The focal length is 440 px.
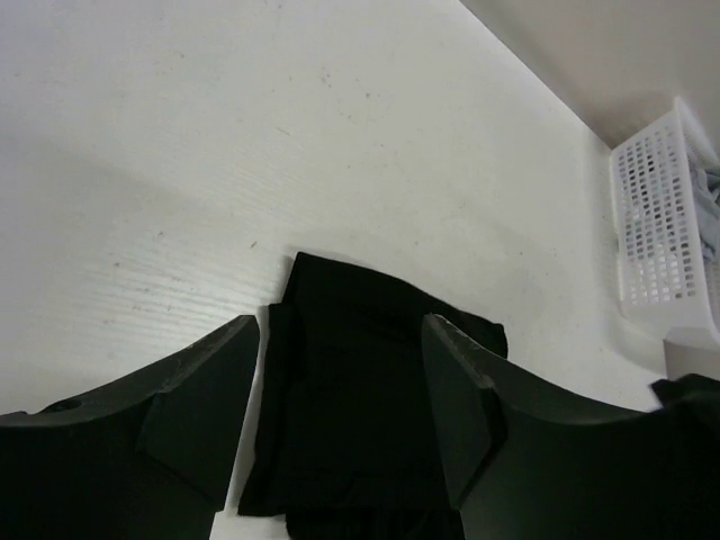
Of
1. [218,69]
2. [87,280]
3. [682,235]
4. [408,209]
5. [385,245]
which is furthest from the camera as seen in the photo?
[682,235]

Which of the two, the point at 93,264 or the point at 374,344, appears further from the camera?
the point at 374,344

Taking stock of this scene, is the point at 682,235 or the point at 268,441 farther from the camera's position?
the point at 682,235

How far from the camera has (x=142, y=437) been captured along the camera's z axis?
0.235ft

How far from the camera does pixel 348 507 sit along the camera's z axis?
27.1 cm

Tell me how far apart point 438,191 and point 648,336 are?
18.61 inches

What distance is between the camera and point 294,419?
0.263 metres

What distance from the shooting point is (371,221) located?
0.340 m

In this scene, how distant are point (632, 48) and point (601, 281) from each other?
299mm

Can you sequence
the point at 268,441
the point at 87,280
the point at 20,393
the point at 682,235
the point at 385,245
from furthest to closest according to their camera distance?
1. the point at 682,235
2. the point at 385,245
3. the point at 268,441
4. the point at 87,280
5. the point at 20,393

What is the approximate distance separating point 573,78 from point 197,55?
547mm

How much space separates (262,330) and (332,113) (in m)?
0.176

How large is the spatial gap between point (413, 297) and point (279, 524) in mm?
170

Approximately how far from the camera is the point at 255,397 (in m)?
0.257

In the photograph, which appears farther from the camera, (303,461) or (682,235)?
(682,235)

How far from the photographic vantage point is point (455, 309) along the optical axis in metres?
0.360

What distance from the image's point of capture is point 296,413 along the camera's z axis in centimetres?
26.5

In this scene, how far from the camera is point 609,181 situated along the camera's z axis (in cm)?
66.4

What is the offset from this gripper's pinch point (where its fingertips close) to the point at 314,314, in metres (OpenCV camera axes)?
(-0.019, 0.008, 0.130)

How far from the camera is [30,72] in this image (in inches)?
8.47

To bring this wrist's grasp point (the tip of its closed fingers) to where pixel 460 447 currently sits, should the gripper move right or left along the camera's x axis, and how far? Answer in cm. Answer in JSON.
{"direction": "right", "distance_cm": 3.0}

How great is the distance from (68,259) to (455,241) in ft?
0.984

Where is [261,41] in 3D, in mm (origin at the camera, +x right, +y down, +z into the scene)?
(-63, -165, 306)

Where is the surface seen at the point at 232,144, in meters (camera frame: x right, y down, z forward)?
(-0.076, -0.083, 0.277)

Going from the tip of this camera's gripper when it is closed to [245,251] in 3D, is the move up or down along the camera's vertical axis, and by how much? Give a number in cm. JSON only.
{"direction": "up", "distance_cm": 3.2}

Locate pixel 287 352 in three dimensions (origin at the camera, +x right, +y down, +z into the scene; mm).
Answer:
(-39, 46, 266)

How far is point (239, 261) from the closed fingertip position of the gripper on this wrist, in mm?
135
